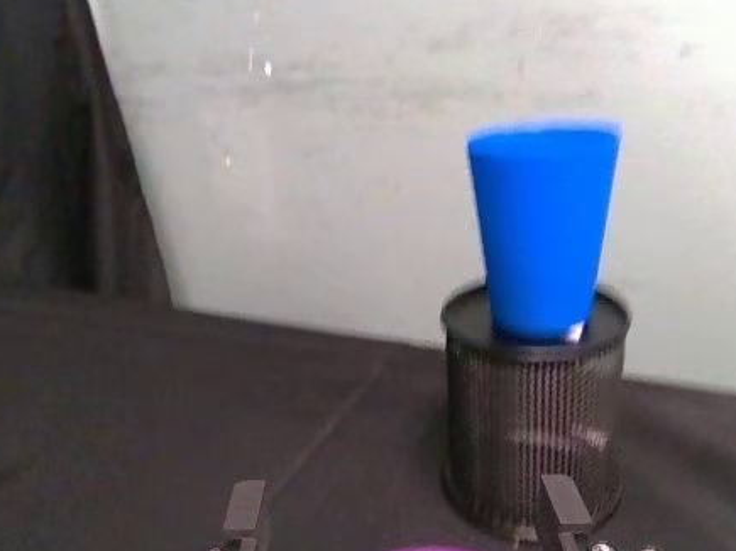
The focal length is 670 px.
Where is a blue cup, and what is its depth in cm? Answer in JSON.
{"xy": [542, 174], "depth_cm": 25.6}
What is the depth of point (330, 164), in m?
0.81
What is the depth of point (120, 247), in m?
0.94
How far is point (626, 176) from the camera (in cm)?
64.1
